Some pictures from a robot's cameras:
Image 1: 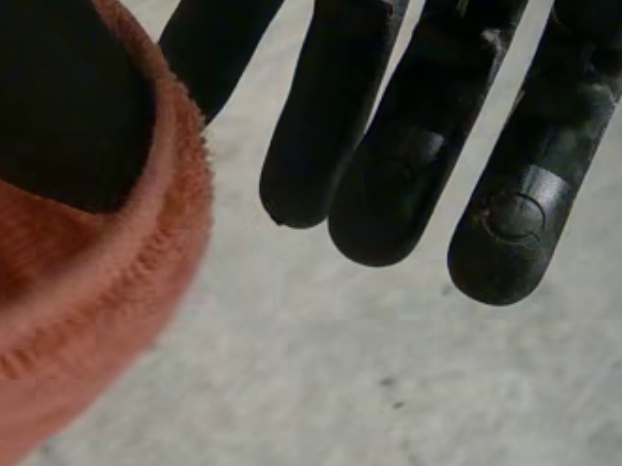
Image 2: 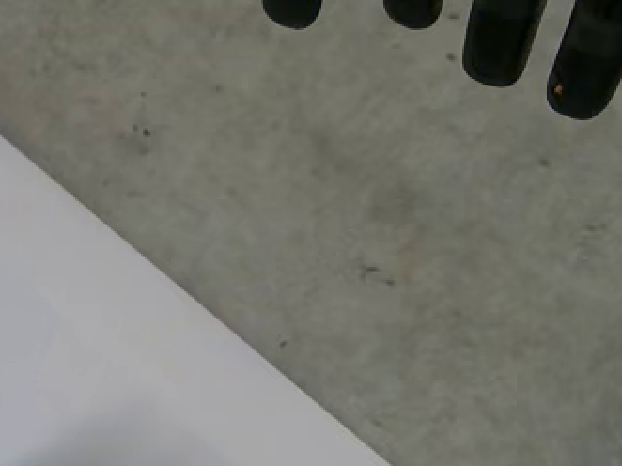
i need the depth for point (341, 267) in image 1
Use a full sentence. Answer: The depth of point (341, 267) in image 1 is 73.2 cm.
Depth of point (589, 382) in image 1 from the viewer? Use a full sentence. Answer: Point (589, 382) in image 1 lies at roughly 81.6 cm from the camera.
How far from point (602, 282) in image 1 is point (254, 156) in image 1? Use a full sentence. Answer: The distance from point (254, 156) in image 1 to point (602, 282) in image 1 is 43.9 cm.
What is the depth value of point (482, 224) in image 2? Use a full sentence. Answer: Looking through the camera, point (482, 224) in image 2 is about 55.0 cm away.
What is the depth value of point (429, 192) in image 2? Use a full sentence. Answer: The estimated depth of point (429, 192) in image 2 from the camera is 55.3 cm.
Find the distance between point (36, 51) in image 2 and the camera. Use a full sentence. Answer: Point (36, 51) in image 2 appears at a camera distance of 58.3 cm.
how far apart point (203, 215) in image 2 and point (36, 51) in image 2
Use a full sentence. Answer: Point (203, 215) in image 2 and point (36, 51) in image 2 are 18.6 cm apart.
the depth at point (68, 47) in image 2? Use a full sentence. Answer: The camera is separated from point (68, 47) in image 2 by 57.9 cm.
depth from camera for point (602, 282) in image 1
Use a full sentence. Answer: The camera is separated from point (602, 282) in image 1 by 87.4 cm.
